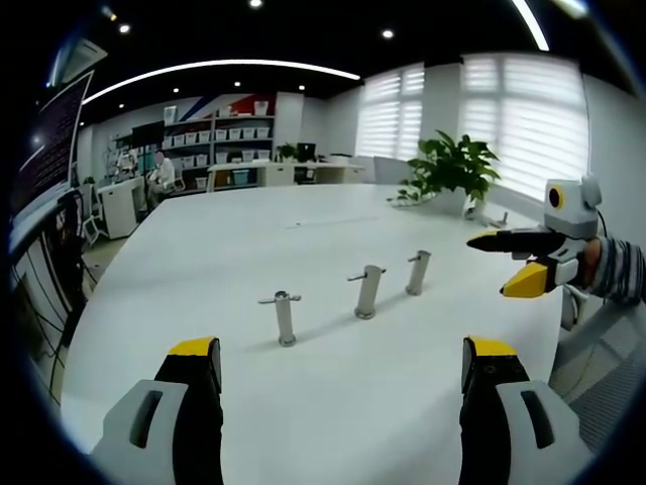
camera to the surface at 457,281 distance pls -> Depth: 33.7 centimeters.
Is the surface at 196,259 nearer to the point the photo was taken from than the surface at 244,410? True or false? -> false
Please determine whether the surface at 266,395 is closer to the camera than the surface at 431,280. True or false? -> true
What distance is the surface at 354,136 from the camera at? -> Somewhere near 397.8 centimeters.
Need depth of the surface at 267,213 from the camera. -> The depth is 60.1 centimeters.
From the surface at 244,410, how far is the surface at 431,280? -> Roughly 32.6 centimeters in a straight line.
